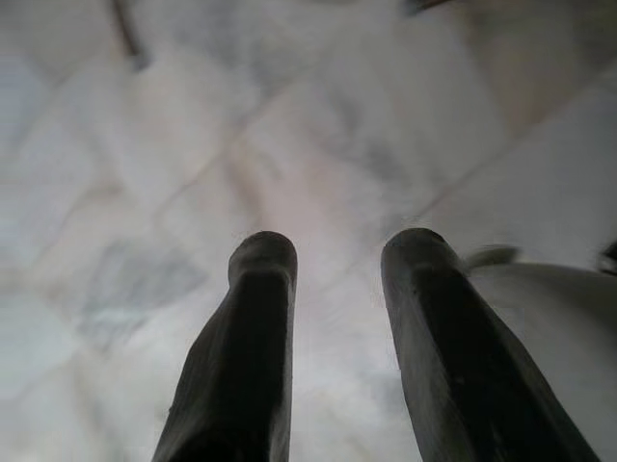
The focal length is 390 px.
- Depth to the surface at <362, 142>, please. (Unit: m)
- Around 0.575 meters
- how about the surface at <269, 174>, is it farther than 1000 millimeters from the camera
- No
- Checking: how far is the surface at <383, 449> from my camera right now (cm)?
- Around 61.5 centimeters
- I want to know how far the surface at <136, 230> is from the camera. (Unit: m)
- Around 0.633 meters
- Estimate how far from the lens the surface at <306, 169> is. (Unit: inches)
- Around 23.2 inches
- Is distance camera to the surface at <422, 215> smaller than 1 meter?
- Yes
